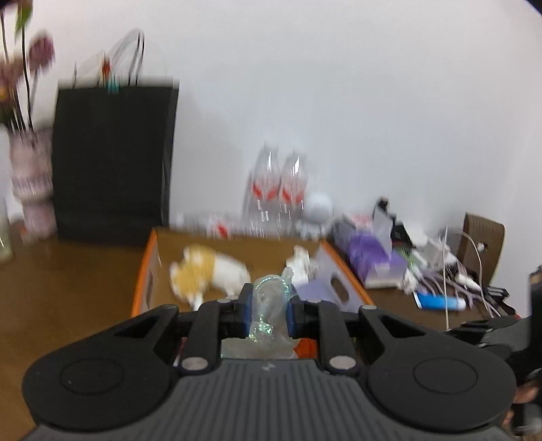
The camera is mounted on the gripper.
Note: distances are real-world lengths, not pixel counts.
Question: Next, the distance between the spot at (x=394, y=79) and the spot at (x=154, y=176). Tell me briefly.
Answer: Around 62.7 cm.

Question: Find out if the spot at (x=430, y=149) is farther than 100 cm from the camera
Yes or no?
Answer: No.

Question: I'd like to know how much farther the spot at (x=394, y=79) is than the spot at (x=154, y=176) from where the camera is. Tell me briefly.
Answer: About 11.5 cm further away.

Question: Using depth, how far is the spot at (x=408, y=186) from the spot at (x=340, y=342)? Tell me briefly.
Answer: Somewhere around 77.7 cm.

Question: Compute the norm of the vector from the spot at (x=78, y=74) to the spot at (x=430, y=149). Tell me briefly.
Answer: Around 95.3 cm, point to point.

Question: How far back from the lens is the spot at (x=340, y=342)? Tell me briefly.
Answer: About 7.0 cm.

